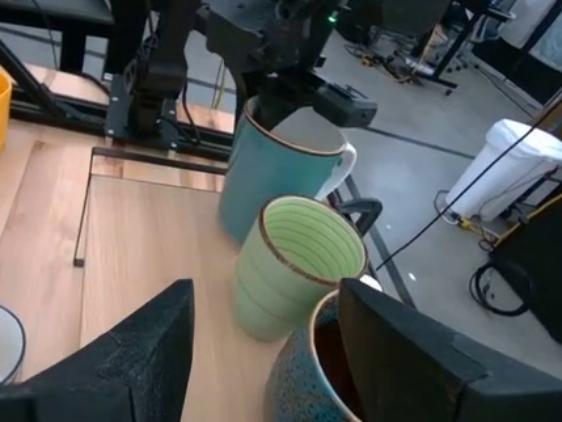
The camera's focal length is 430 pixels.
More than 0.2 m between the camera and the teal mug seen at (273, 167)? Reply YES or NO.

YES

More than 7 m between the camera and the point at (364, 167)? Reply YES or NO.

NO

More than 0.1 m between the camera and the point at (93, 253)? Reply YES or NO.

YES

More than 0.5 m between the camera and the point at (112, 71)? Reply YES or NO.

YES

More than 2 m between the camera and the point at (368, 184)? Reply YES or NO.

YES

More than 0.9 m between the camera and the point at (270, 156)? Reply YES or NO.

NO

